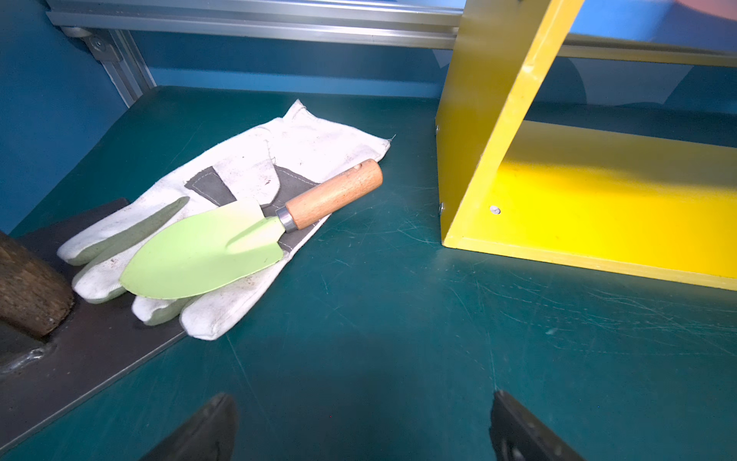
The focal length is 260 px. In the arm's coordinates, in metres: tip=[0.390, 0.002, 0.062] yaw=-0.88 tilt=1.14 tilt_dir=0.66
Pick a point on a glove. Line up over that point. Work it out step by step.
Glove: pixel (313, 148)
Going straight down, the gripper lands at: (358, 421)
Error right in the picture ≈ -0.049 m
Error up in the picture ≈ 0.228 m
Picture right, in the arm's axes = (cos(yaw), sin(yaw)) = (cos(-0.88), sin(-0.88)) = (0.637, -0.771)
Picture up, in the arm's axes = (-sin(yaw), cos(yaw)) = (0.771, 0.637)
Move = error right × picture right + error up × picture up = -0.049 × (0.637, -0.771) + 0.228 × (0.771, 0.637) = (0.145, 0.183) m
Goal = tip + move = (0.390, 0.002) + (0.145, 0.183) = (0.535, 0.185) m
Length of the move = √(0.145² + 0.183²) = 0.233 m
Lined up to begin with (within 0.02 m)? 0.233 ≥ 0.02, so no
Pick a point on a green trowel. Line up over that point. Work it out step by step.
Green trowel: pixel (218, 245)
Going straight down, the gripper lands at: (358, 421)
Error right in the picture ≈ -0.100 m
Error up in the picture ≈ 0.097 m
Picture right, in the arm's axes = (cos(yaw), sin(yaw)) = (cos(-0.88), sin(-0.88)) = (0.637, -0.771)
Picture up, in the arm's axes = (-sin(yaw), cos(yaw)) = (0.771, 0.637)
Move = error right × picture right + error up × picture up = -0.100 × (0.637, -0.771) + 0.097 × (0.771, 0.637) = (0.011, 0.139) m
Goal = tip + move = (0.390, 0.002) + (0.011, 0.139) = (0.401, 0.141) m
Length of the move = √(0.011² + 0.139²) = 0.139 m
Lined up to begin with (within 0.02 m)? 0.139 ≥ 0.02, so no
